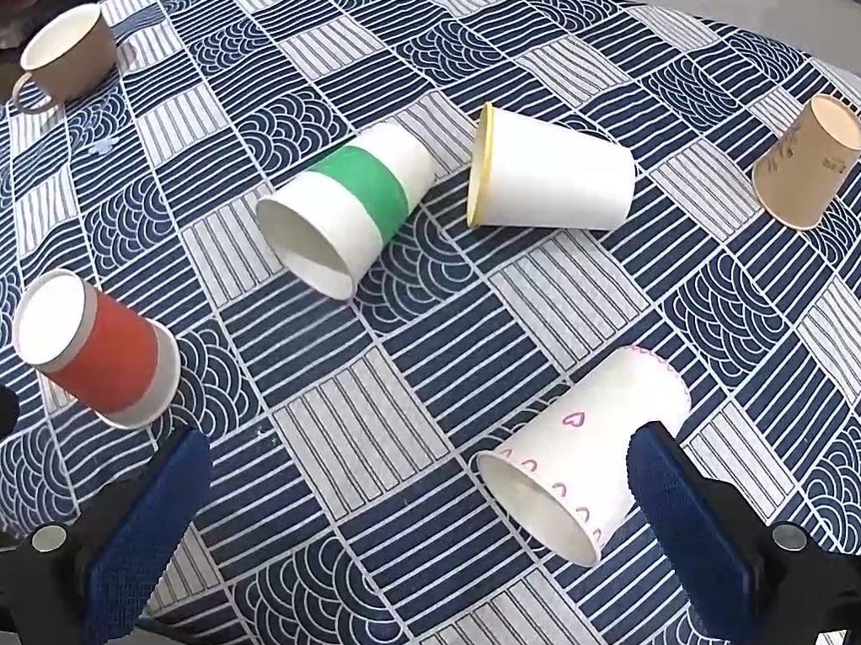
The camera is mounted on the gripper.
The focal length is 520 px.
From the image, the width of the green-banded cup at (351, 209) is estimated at 61mm.
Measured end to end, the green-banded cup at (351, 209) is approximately 110mm.
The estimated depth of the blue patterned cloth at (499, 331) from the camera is 290mm.
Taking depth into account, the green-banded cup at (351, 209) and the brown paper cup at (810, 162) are 299mm apart.
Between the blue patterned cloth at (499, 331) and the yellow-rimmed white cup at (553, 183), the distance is 88mm.
